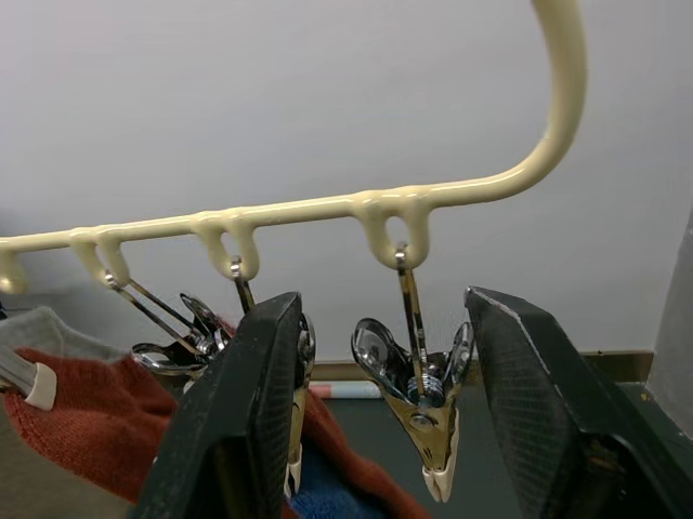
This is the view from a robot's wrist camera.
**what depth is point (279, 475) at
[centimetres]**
7.7 centimetres

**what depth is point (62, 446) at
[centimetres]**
11.3 centimetres

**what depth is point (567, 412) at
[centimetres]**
6.0 centimetres

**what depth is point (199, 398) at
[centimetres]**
6.5 centimetres

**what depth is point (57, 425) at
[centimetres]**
11.7 centimetres

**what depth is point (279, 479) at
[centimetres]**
7.7 centimetres

